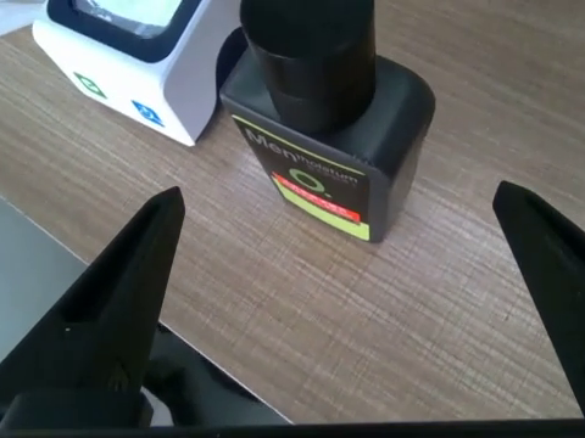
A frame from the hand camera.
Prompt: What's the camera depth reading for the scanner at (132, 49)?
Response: 18.7 centimeters

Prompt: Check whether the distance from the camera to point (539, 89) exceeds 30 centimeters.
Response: No

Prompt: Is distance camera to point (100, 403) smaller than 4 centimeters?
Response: No

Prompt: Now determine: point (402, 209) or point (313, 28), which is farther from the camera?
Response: Point (402, 209)

